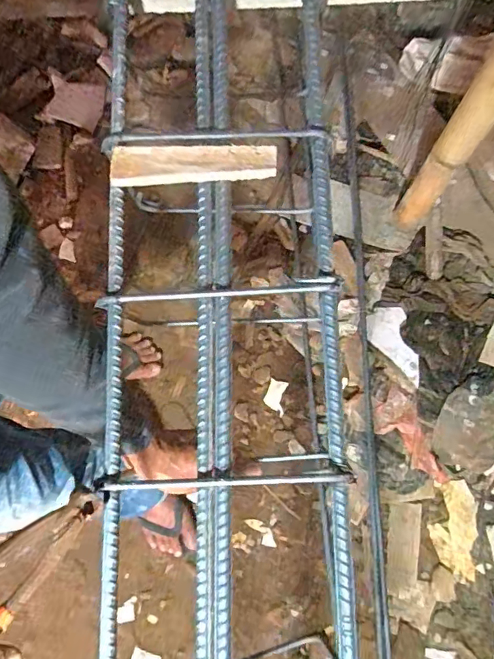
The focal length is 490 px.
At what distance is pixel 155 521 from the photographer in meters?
1.10

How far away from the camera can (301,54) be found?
1.38 m

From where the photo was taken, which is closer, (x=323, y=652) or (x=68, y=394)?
(x=68, y=394)

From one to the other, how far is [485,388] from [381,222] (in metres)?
0.50

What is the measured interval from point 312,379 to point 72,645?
793 millimetres

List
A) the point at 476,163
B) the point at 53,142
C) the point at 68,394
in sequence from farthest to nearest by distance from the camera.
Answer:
the point at 53,142 > the point at 476,163 > the point at 68,394

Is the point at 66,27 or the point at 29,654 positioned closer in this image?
the point at 29,654

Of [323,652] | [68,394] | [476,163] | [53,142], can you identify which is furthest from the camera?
[53,142]

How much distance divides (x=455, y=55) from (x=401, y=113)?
0.18 metres

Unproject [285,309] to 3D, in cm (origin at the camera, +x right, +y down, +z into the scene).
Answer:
(10.0, -5.2, 127.2)

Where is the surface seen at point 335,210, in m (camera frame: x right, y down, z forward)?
(0.248, -0.331, 1.367)

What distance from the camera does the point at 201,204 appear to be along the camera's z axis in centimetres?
44.2

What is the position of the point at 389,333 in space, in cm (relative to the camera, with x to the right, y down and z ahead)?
(34.7, 1.0, 118.7)

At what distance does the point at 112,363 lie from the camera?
417 millimetres

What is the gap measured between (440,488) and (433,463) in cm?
7.9

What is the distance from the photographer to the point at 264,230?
131.3 centimetres

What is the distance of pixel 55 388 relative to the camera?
398 millimetres

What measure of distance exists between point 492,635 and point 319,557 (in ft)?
1.36

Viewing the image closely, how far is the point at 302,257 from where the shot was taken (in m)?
1.31

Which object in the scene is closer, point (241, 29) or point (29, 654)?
point (29, 654)

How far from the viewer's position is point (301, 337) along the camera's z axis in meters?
1.25

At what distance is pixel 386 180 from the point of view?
1.30 meters

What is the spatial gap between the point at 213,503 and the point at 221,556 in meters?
0.04
